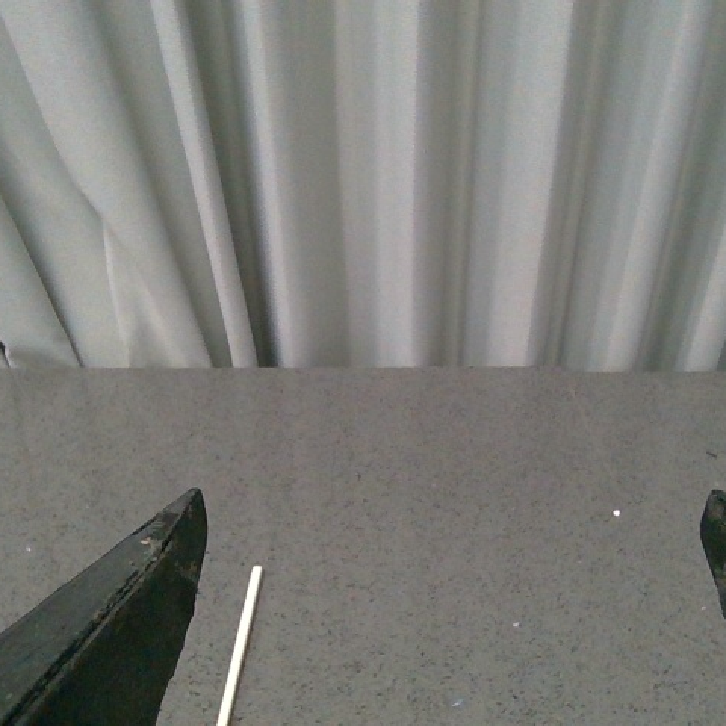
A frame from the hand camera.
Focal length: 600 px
The along-axis distance from the fingertips to the stick works out to 0.23 m.
To face the stick head-on, the hand should translate 0.11 m left and 0.28 m down.
